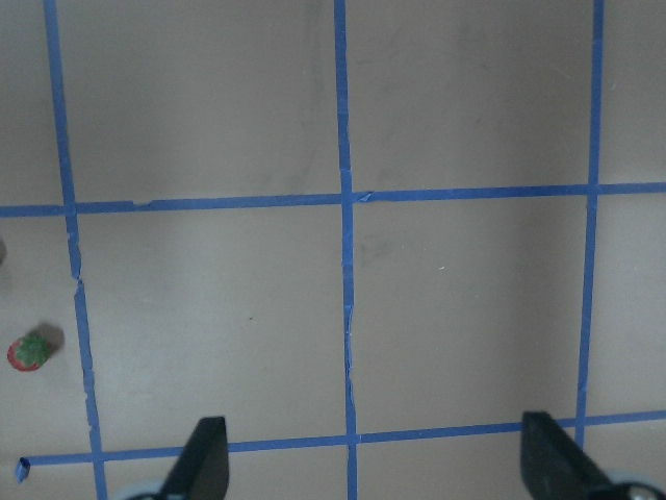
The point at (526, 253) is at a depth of 47 centimetres.
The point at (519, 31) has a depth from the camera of 43 centimetres.
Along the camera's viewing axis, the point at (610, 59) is 44 centimetres out.
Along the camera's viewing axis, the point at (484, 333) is 47 centimetres out.
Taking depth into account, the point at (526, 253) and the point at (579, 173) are 9 centimetres apart.
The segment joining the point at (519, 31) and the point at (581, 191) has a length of 16 centimetres.
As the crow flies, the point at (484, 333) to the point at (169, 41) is 39 centimetres.
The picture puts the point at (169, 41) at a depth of 41 centimetres.
